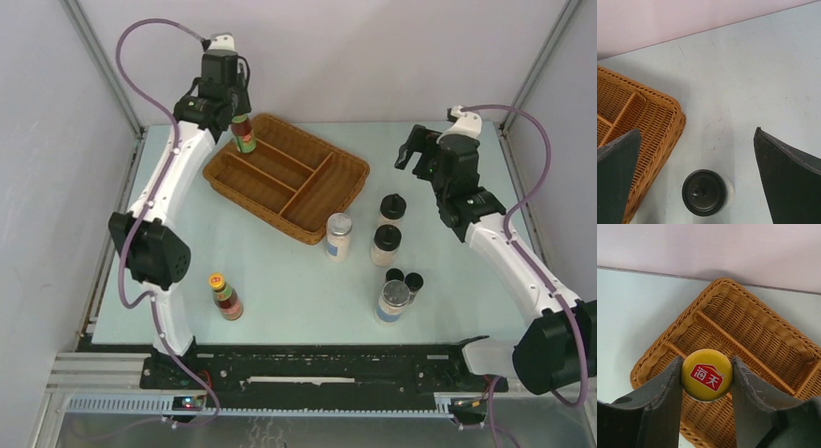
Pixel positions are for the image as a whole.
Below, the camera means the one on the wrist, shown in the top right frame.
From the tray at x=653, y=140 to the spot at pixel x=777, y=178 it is 36 centimetres.
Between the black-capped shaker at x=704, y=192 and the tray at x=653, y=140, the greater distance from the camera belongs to the tray.
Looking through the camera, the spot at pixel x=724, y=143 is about 41 centimetres away.
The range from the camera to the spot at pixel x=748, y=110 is 42 centimetres.
